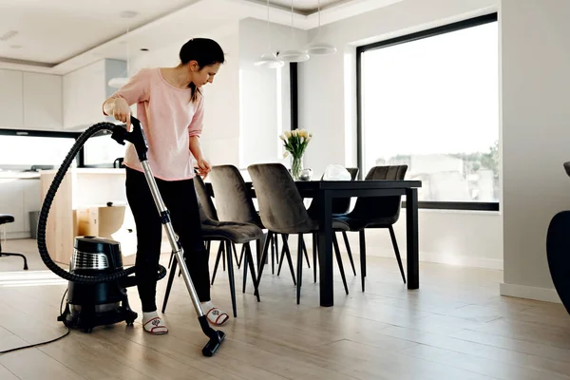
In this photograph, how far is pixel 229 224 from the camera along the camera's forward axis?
3279 millimetres

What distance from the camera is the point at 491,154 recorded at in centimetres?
479

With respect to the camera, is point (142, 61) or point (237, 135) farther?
point (142, 61)

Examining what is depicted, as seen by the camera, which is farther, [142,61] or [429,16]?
[142,61]

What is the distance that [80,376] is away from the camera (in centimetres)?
200

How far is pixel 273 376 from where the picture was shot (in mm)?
1975

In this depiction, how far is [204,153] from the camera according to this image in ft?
20.7

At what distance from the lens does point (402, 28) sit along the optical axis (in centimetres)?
531

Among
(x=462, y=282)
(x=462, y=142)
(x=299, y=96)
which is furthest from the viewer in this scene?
(x=299, y=96)

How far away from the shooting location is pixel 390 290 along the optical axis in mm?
3604

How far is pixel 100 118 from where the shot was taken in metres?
7.67

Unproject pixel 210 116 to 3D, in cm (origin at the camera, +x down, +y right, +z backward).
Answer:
(-80, -81, -611)

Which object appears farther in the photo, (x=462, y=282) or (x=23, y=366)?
(x=462, y=282)

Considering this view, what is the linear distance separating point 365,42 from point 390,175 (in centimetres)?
224

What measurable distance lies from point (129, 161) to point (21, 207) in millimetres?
6231

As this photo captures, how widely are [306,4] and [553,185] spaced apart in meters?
3.30

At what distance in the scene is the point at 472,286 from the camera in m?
3.74

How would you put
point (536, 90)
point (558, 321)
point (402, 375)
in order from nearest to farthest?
point (402, 375)
point (558, 321)
point (536, 90)

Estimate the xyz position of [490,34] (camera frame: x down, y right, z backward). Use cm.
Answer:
(-132, 175, -479)

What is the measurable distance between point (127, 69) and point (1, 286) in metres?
3.86

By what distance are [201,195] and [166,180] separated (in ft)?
3.45

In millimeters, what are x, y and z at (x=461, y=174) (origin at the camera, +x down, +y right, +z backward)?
(-140, 1571, -5023)

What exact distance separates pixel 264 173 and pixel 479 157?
7.99 feet
